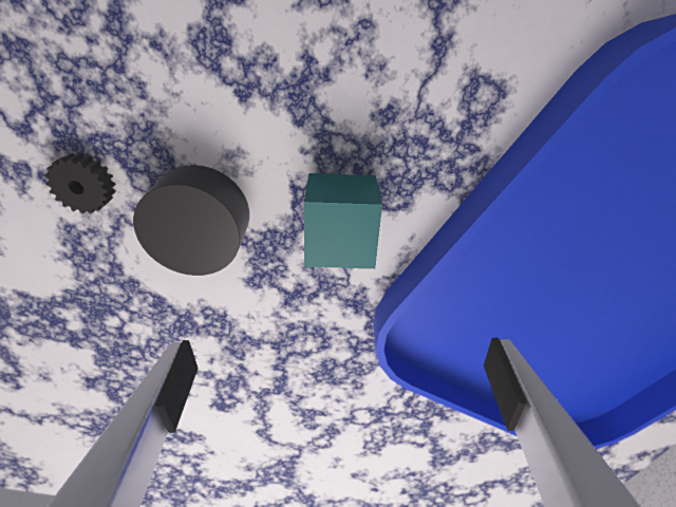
Prompt: Robot self-check: advance 0.2m in gripper direction; still short of the cylinder?
Response: Nope.

Prompt: Compute the distance from the fingertips to the tray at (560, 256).
Response: 0.190m.

Prompt: Under 0.05m from my fingertips to the block?
Response: Nope.

Prompt: lateral delta fingertips to the gear
Response: Best guess: 0.149m left.

Prompt: What distance is the gear from the camera at?
Response: Approximately 0.221m.

Prompt: So if I just push forward from here, do I pass within 0.03m of the point at (358, 161)?
Response: Yep.

Prompt: Must the jaws be moved left so they line up with the cylinder?
Response: Yep.

Prompt: do i go right to grab the point at (382, 15)?
Response: Yep.

